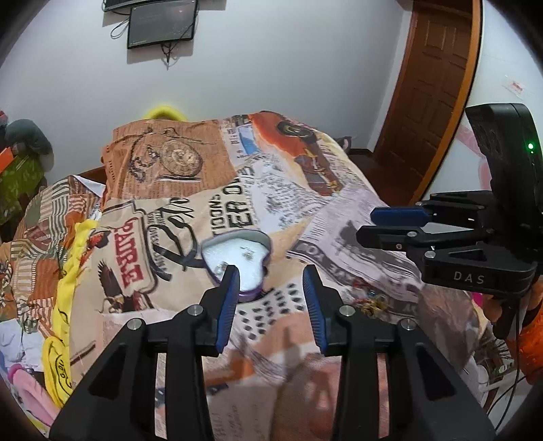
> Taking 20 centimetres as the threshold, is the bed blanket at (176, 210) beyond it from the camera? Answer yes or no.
Yes.
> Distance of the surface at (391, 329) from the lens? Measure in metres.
0.065 metres.
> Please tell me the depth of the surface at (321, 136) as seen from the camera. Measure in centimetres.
I'd say 73.3 centimetres.
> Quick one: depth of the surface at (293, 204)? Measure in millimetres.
Estimated at 392 millimetres.
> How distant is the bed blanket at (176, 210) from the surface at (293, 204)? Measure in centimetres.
About 22.6 centimetres apart.
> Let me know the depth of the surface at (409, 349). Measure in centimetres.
Maybe 5.1 centimetres.
